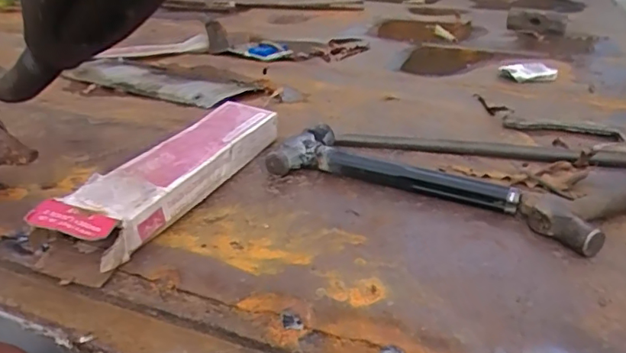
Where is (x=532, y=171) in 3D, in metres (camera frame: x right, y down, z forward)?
(0.261, -0.006, 0.612)

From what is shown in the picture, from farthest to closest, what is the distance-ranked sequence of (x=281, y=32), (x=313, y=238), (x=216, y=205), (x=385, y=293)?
(x=281, y=32) → (x=216, y=205) → (x=313, y=238) → (x=385, y=293)

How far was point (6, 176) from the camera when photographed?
596 millimetres

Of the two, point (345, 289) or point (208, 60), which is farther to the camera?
point (208, 60)

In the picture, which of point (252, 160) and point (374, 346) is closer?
point (374, 346)

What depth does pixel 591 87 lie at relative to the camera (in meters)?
1.013

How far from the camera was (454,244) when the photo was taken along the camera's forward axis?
1.542 ft

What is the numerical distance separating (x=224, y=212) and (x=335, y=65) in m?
0.708

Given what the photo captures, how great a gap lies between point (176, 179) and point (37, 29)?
18.5 centimetres

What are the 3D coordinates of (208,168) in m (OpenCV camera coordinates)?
(-0.112, -0.009, 0.553)

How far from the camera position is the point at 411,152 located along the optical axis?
675mm

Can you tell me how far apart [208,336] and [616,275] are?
340 mm

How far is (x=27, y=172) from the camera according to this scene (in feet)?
1.967

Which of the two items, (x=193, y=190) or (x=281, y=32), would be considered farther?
(x=281, y=32)

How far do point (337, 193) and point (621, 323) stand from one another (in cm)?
29.0

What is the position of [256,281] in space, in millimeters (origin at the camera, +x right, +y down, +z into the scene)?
(-46, 86, 420)

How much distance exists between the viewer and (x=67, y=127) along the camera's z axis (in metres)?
0.743

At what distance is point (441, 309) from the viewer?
38.9cm

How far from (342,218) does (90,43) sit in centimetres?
27.7

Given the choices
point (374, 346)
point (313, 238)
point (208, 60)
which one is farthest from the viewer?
point (208, 60)

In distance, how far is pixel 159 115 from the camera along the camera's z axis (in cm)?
81.9

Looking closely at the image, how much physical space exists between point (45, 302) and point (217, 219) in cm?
16.9

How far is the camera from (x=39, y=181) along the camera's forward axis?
60.9 cm
